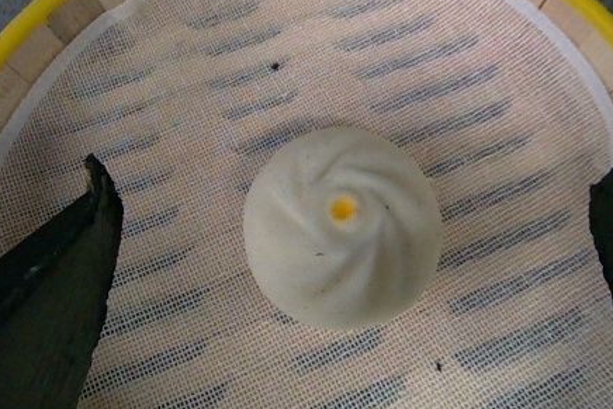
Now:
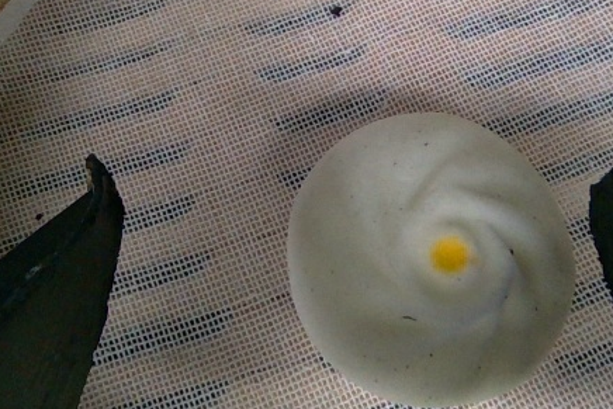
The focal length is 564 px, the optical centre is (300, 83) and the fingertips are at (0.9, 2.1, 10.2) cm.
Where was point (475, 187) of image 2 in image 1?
[361, 166]
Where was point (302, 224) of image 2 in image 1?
[252, 207]
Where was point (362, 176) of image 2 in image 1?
[287, 168]
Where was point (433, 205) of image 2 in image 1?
[330, 178]
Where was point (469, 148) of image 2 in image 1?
[359, 144]
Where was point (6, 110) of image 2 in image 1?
[38, 155]
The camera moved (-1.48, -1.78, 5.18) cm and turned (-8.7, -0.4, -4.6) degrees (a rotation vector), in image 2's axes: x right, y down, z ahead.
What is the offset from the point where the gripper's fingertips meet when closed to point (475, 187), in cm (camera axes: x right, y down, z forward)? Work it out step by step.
Match in image 1: (361, 166)
Lens distortion: small
With the camera's turn undone = (361, 166) rotated by (8.7, 0.4, 4.6) degrees = (361, 85)
Disparity in x = 361 - 475 = -114 px
Pixels from centre = 361 - 300 = 61 px
Depth = (focal length * move right - pixels from centre * move ahead) / disparity = (564 * (-1.48) - 61 * 5.18) / (-114) = (-834.72 - 315.98) / (-114) = -1150.7 / (-114) = 10.1 cm
Right of the camera = (x - centre x) * depth / focal length = (475 - 300) * 10.1 / 564 = 3.1 cm
Down from the camera = (y - centre y) * depth / focal length = (187 - 83) * 10.1 / 564 = 1.9 cm
Offset = (right, down, depth) - fingertips = (3.1, 1.9, 10.1) - (0.9, 2.1, 10.2) = (2.2, -0.2, -0.1) cm
Is that point where the fingertips would close? maybe
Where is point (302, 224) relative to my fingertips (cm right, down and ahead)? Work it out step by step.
Match in image 1: (252, 207)
Lens distortion: small
With the camera's turn undone = (252, 207) rotated by (8.7, 0.4, 4.6) degrees = (251, 116)
Disparity in y = 116 - 224 = -108 px
Pixels from centre = 116 - 83 = 33 px
Depth = (focal length * move down - pixels from centre * move ahead) / disparity = (564 * (-1.78) - 33 * 5.18) / (-108) = (-1003.92 - 170.94) / (-108) = -1174.86 / (-108) = 10.9 cm
Right of the camera = (x - centre x) * depth / focal length = (302 - 300) * 10.9 / 564 = 0.0 cm
Down from the camera = (y - centre y) * depth / focal length = (224 - 83) * 10.9 / 564 = 2.7 cm
Offset = (right, down, depth) - fingertips = (0.0, 2.7, 10.9) - (0.9, 2.1, 10.2) = (-0.9, 0.6, 0.7) cm
Is that point where the fingertips would close? yes
